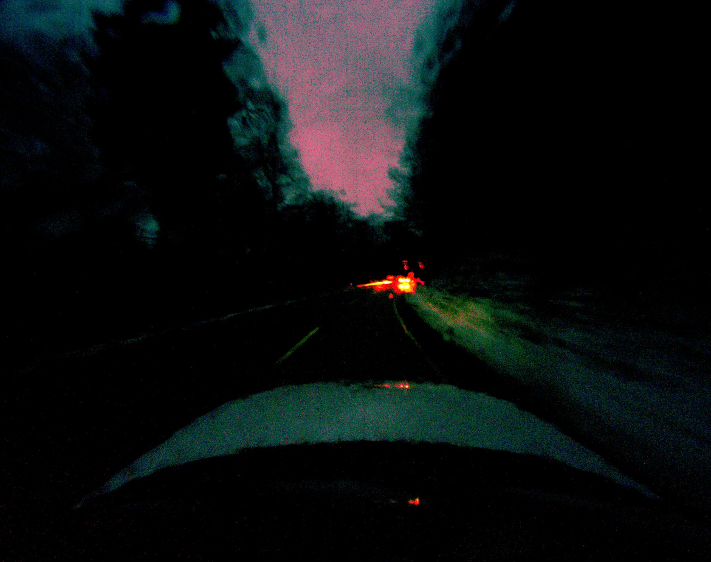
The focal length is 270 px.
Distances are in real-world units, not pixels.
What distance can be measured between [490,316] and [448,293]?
5407 millimetres

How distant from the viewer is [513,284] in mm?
7966

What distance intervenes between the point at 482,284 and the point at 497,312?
7.20 ft

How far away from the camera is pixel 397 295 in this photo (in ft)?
80.9

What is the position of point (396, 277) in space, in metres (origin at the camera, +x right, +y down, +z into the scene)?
(8.21, -0.36, 60.97)

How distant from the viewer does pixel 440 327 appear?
25.4ft

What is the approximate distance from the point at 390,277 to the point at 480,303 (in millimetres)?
62670

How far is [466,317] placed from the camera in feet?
29.4

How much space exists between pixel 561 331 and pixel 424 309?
754 cm

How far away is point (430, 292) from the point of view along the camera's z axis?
18.0 metres

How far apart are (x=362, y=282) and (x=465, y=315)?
144 feet

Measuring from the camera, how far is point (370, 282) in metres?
59.0

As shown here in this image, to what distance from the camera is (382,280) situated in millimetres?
64150

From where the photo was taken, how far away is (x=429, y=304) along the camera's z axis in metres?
15.1

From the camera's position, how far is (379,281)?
61.0 m

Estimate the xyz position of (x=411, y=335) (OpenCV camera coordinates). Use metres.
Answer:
(1.40, 1.51, 7.33)

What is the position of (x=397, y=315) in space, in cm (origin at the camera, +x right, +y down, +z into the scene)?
(157, 153, 1132)
